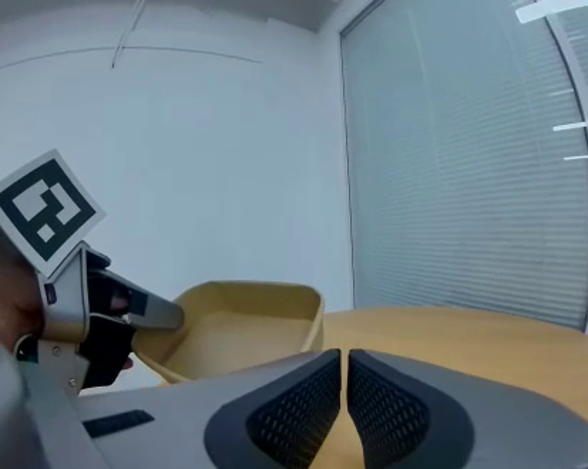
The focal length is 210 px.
What's the 3D distance the point at 523,185 to the point at 526,380, in cm? Round it. -> 53
Where in the image can you see a room wall? It may not be in the frame, in which case answer "absent". -> 181,158
Compute the depth of the point at 447,330 in camera coordinates. (in cm) Round it. -> 39
